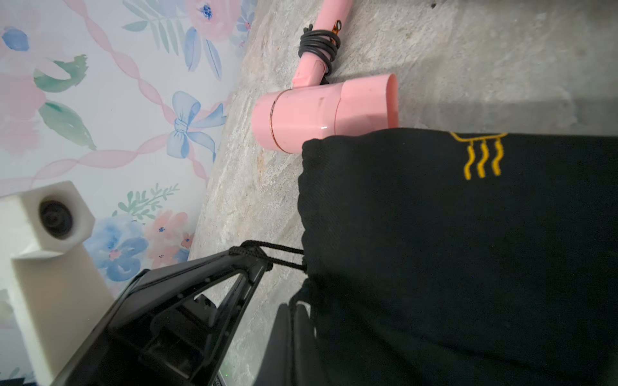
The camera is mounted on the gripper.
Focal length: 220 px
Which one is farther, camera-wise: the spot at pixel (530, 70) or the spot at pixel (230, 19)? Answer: the spot at pixel (230, 19)
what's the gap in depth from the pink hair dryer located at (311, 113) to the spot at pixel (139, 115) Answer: ~271 mm
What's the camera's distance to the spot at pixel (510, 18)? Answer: ~153 mm
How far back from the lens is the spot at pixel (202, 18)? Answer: ~500 mm
